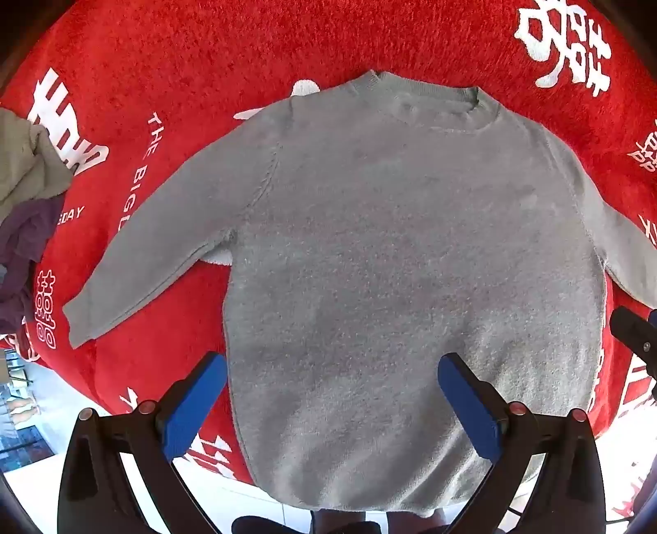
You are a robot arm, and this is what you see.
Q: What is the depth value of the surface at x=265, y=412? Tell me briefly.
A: The camera sees the surface at x=265, y=412 at a depth of 16.7 centimetres.
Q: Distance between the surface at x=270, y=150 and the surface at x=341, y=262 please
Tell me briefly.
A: The surface at x=270, y=150 and the surface at x=341, y=262 are 13.4 centimetres apart.
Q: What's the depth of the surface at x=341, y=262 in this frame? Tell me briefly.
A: The estimated depth of the surface at x=341, y=262 from the camera is 17.5 centimetres.
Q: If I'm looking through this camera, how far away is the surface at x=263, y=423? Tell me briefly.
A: Relative to the camera, the surface at x=263, y=423 sits at a depth of 16.9 centimetres.
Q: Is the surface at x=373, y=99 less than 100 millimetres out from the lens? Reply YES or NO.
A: NO
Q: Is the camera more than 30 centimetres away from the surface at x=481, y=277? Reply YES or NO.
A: NO
